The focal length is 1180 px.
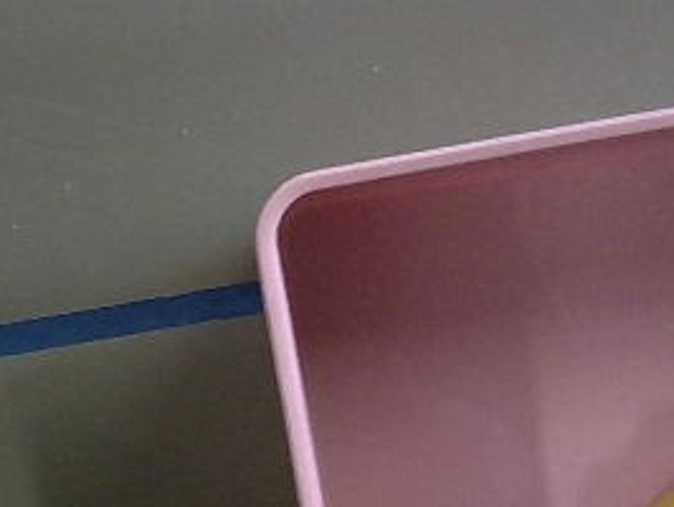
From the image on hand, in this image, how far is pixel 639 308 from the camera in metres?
0.365

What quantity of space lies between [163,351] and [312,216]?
0.061 metres

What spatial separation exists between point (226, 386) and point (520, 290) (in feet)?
0.305

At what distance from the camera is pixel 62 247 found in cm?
34.9

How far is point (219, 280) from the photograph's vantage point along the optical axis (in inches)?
13.96

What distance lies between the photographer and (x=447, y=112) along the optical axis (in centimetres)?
35.8

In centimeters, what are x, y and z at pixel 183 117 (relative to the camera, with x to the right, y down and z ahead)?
(-4.5, -4.0, 35.0)

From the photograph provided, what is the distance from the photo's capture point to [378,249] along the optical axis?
1.164 ft

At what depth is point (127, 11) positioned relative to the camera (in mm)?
346

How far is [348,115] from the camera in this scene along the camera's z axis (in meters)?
0.355

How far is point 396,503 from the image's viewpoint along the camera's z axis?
0.359 meters

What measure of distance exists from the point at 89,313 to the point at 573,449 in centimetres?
15.3

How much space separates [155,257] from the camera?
35.2cm

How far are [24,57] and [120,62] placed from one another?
0.028 meters

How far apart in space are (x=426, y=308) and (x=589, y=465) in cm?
7.0

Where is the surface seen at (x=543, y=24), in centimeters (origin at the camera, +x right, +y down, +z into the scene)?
(5.9, -6.6, 35.8)

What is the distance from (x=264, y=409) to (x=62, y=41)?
0.410 ft

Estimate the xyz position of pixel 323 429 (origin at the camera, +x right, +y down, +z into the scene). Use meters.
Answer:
(-0.004, 0.053, 0.355)
